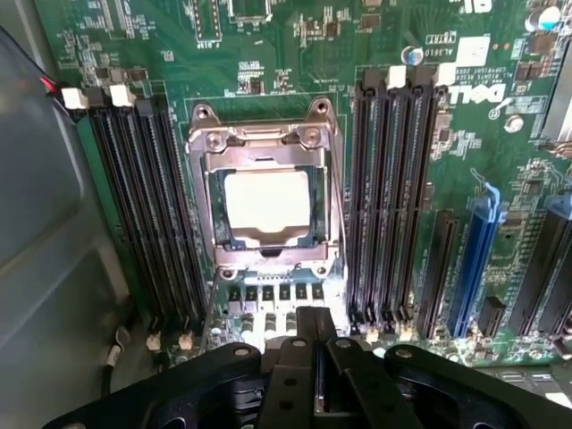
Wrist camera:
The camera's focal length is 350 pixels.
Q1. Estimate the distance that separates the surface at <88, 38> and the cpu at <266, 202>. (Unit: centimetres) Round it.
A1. 11

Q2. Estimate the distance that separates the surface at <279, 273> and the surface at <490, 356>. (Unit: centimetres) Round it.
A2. 17

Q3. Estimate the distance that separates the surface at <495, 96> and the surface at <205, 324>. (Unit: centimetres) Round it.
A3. 21

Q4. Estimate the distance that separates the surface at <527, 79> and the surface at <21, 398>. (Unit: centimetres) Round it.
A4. 26

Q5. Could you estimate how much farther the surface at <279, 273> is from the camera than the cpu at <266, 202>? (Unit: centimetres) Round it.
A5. 3

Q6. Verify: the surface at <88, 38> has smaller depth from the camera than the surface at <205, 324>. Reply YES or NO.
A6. YES.

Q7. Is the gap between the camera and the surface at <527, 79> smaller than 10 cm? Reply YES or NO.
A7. NO.

